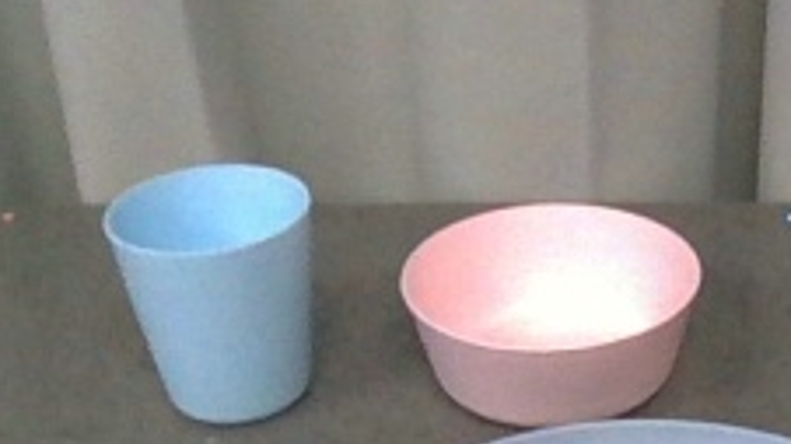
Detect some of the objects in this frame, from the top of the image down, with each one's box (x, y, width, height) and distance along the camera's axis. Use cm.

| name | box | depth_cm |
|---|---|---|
| light blue cup | [105, 164, 207, 259] | 49.4 |
| pink bowl | [399, 203, 301, 224] | 60.3 |

